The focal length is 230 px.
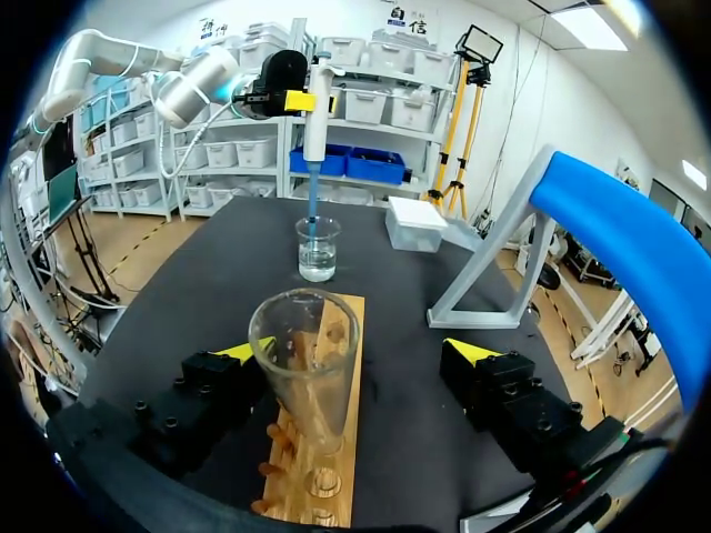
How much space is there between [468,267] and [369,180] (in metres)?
1.472

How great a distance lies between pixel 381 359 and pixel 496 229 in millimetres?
201

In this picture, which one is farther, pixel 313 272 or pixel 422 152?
pixel 422 152

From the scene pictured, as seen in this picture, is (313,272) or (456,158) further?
(456,158)

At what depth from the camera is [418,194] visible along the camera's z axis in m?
2.042

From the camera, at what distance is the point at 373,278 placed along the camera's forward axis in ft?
1.264

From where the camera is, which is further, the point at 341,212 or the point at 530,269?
the point at 341,212

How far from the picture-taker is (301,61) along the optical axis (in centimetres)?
25.2

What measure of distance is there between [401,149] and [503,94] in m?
1.285

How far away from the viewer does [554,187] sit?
0.162 meters

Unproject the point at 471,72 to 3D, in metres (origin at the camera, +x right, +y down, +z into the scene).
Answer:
(0.893, -1.498, 1.272)

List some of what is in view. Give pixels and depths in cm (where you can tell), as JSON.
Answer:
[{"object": "white tip box", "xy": [421, 228], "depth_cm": 43.8}, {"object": "test tube", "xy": [306, 368]}]

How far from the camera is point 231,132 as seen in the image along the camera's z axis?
1875 mm

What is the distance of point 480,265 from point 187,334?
37.8 cm

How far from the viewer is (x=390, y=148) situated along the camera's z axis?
2.042 m

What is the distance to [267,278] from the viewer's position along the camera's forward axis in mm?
349

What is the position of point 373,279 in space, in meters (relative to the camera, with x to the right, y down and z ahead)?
(0.022, 0.033, 0.381)

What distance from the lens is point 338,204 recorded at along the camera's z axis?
62.1 centimetres
